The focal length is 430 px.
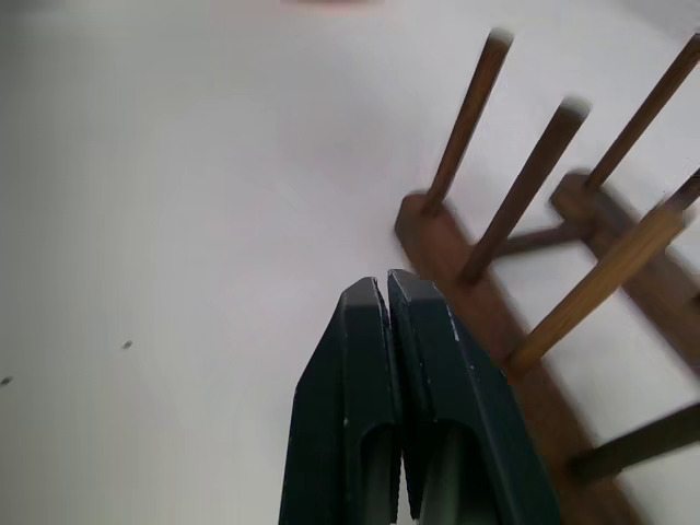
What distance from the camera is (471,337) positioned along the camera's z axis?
0.072 m

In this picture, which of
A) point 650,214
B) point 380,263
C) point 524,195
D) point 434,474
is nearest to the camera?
point 434,474

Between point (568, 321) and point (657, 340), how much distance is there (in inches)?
4.04

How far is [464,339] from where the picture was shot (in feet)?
0.232

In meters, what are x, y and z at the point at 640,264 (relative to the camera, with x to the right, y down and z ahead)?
(0.071, 0.000, 0.102)

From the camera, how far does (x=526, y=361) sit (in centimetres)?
14.6

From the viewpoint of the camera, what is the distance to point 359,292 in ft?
0.279

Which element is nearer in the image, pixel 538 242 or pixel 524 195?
pixel 524 195

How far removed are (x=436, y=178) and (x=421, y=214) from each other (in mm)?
18

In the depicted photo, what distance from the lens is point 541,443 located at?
138 mm

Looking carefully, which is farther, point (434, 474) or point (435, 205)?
point (435, 205)

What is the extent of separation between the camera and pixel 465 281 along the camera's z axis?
17.1 centimetres

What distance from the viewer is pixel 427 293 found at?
8.0 centimetres

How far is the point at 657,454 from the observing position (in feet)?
0.371

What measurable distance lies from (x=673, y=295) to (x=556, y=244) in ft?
0.172

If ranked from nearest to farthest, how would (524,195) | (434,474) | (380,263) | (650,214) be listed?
1. (434,474)
2. (650,214)
3. (524,195)
4. (380,263)

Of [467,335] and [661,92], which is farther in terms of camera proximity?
[661,92]

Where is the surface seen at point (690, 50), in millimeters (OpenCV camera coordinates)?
(139, -85, 170)

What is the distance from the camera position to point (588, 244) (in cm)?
21.1

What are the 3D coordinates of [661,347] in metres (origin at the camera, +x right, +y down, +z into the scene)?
(0.138, 0.037, 0.184)

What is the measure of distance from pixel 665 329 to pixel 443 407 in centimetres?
17.0

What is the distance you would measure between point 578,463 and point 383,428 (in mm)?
109
